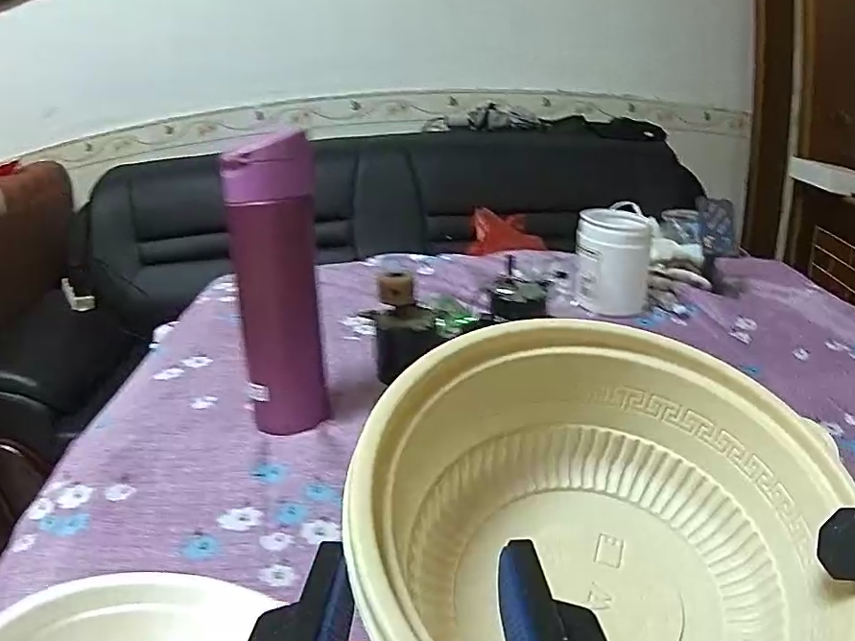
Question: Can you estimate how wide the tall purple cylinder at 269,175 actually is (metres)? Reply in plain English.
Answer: Side to side, the width of the tall purple cylinder at 269,175 is about 0.055 m.

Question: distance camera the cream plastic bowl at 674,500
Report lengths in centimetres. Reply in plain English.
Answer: The cream plastic bowl at 674,500 appears at a camera distance of 18.4 cm.

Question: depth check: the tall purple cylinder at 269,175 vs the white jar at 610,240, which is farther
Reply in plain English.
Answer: Between the tall purple cylinder at 269,175 and the white jar at 610,240, the object deeper in the scene is the white jar.

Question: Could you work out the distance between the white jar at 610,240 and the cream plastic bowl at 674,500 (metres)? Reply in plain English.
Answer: The actual distance between the white jar at 610,240 and the cream plastic bowl at 674,500 is close to 0.471 m.

